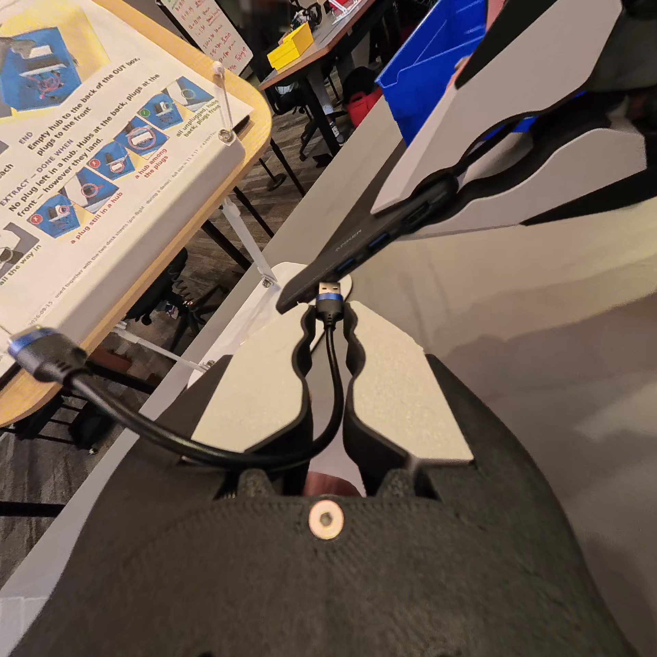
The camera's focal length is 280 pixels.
1. how far away is the whiteboard located at (209, 31) from the camera in this shot
Measure in mm. Just the number.
1135
2. Estimate how far the whiteboard located at (209, 31) lies from the hub located at (341, 249) in the physical scene. Measure in mm. Just the number.
1607
3. How far off is the hub located at (341, 249) from whoever took this picture? Measure in mm. Just the number.
158
4. Estimate depth: the surface at (634, 232). Measure in mm. Just the number.
203
